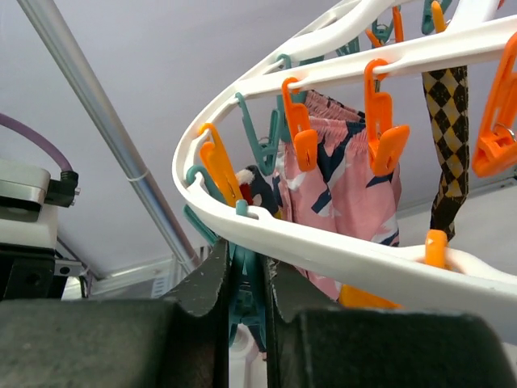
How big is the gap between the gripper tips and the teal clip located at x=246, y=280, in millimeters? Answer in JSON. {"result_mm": 34}
